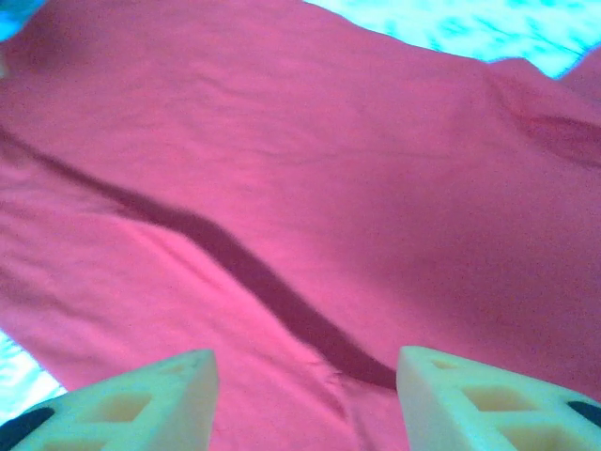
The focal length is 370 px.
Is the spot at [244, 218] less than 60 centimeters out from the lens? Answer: yes
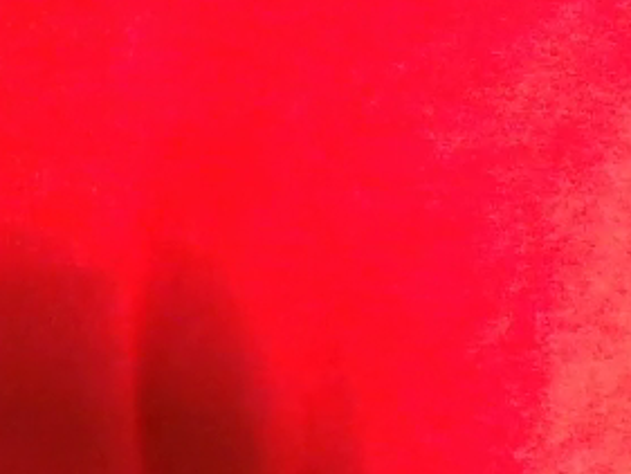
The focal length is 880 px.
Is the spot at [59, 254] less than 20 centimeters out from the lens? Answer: yes
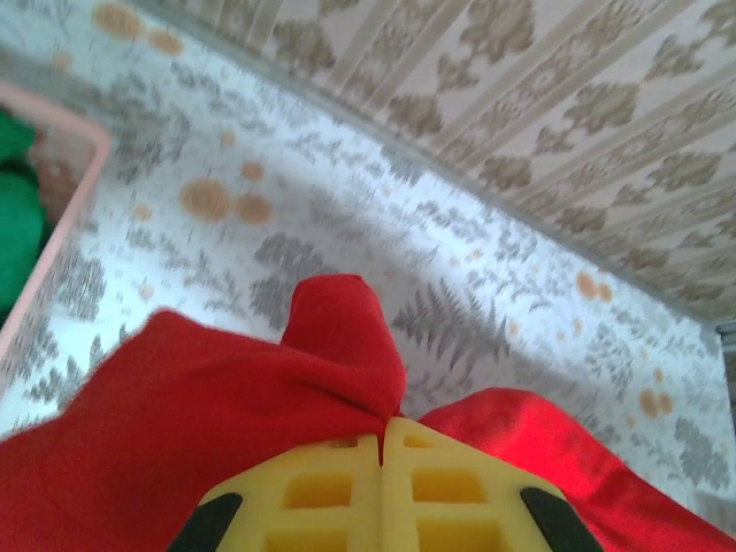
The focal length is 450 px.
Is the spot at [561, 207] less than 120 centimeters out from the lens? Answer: yes
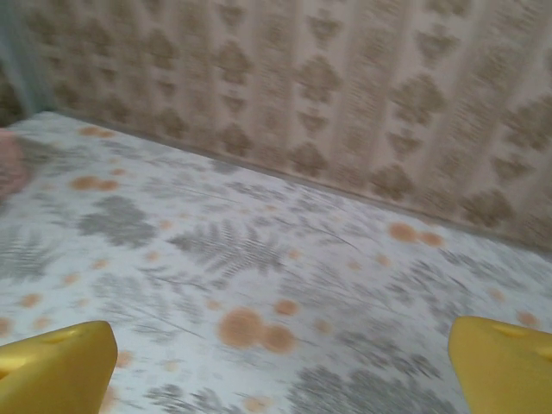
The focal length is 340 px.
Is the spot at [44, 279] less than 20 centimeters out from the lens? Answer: no
